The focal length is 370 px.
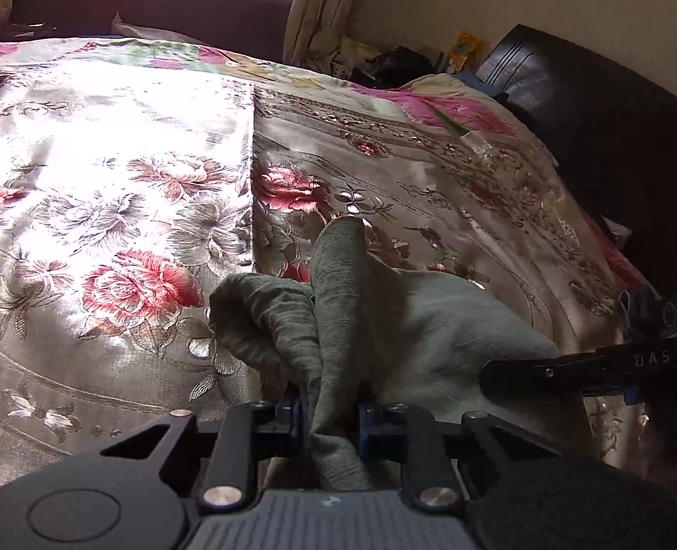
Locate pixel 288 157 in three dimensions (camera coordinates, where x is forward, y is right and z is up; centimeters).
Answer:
(43.6, -6.1, 14.6)

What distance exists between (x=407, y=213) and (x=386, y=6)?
81.84 inches

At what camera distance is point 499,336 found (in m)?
0.18

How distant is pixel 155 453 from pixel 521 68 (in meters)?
1.65

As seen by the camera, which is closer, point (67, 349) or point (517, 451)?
point (517, 451)

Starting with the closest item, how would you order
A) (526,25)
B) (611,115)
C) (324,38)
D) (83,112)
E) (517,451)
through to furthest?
(517,451) → (83,112) → (611,115) → (526,25) → (324,38)

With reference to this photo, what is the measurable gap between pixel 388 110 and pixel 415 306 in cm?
82.5

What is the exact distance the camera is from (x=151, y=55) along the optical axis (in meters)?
0.73

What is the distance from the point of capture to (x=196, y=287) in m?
0.22

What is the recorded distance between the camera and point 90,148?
300 millimetres

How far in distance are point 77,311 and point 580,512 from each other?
0.737 feet

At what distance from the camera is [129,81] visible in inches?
19.63

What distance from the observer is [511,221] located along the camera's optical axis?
651mm

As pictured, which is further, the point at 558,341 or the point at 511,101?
the point at 511,101

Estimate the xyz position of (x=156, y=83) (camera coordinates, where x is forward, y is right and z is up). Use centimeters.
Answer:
(52.6, -31.5, 34.5)

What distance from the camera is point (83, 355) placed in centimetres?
14.9

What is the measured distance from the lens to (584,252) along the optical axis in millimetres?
671

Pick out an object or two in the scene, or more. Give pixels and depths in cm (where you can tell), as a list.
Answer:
- bed [95,216]: 23.2 cm
- green pants [357,314]
